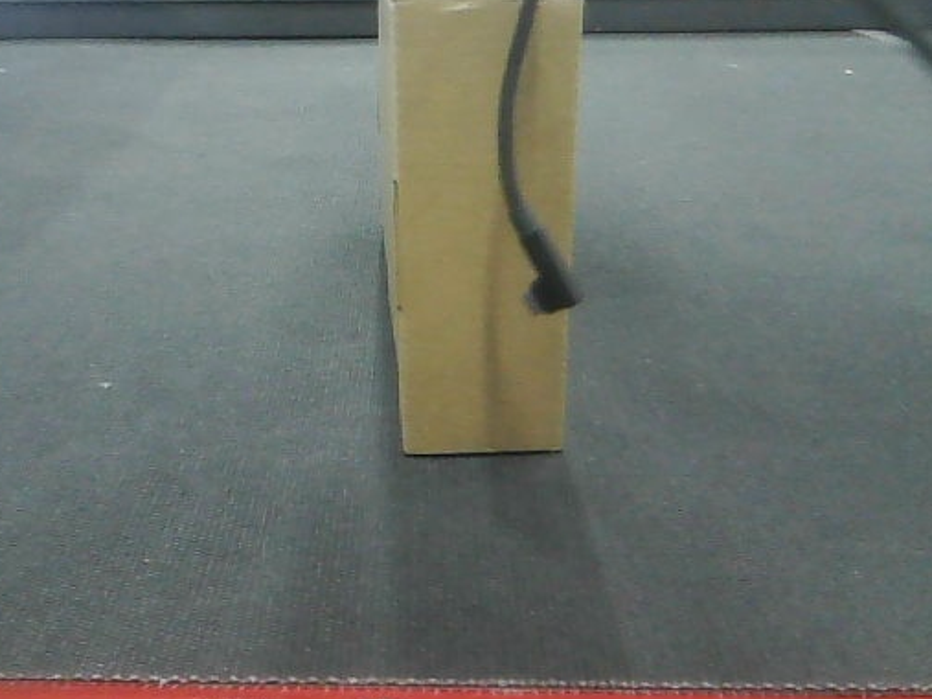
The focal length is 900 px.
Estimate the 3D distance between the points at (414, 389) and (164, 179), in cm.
38.2
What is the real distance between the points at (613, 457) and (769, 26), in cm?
87.4
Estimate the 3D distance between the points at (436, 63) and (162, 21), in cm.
87.3
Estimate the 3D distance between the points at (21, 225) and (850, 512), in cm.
46.2
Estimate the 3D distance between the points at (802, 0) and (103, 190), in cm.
80.7
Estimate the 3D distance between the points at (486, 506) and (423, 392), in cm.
4.1
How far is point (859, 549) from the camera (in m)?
0.267
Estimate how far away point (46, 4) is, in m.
1.059
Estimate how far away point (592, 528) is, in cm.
27.9
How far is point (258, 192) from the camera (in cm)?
59.9
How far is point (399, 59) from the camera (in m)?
0.257
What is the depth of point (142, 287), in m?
0.458
